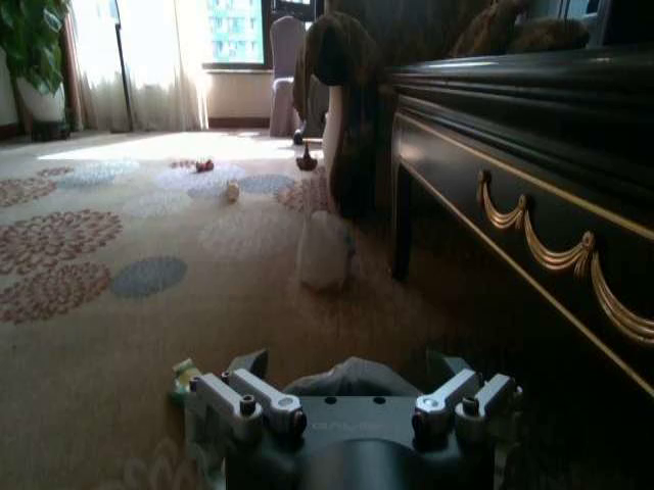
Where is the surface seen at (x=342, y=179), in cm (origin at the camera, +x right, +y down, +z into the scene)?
(5.6, -25.6, 151.9)

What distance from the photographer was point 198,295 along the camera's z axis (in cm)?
102.9

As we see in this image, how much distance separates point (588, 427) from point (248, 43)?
400.7 cm

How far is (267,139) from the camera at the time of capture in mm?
3243

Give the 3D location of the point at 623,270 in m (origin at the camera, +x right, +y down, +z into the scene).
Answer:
(0.268, 0.010, 0.303)

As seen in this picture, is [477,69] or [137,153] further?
[137,153]

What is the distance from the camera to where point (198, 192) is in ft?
6.155

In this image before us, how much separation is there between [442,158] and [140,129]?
3.898m

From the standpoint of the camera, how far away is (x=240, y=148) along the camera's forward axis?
2.853m

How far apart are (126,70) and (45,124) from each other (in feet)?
2.824

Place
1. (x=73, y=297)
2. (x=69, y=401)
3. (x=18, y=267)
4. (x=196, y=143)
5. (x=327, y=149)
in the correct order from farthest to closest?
(x=196, y=143), (x=327, y=149), (x=18, y=267), (x=73, y=297), (x=69, y=401)

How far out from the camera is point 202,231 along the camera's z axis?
143.1 cm

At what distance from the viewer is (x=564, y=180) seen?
370mm

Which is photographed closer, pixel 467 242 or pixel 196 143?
pixel 467 242

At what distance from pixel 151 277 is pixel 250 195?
0.800m

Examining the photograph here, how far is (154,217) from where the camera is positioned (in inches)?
61.30

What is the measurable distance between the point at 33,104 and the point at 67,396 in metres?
3.308

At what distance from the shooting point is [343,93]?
56.29 inches

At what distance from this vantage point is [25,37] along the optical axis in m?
2.772

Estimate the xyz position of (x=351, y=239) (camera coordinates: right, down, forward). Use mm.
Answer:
(69, -37, 1113)

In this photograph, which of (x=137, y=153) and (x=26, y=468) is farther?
(x=137, y=153)

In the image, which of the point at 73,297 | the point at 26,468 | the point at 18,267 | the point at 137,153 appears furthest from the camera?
the point at 137,153

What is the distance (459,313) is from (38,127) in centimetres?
381.7
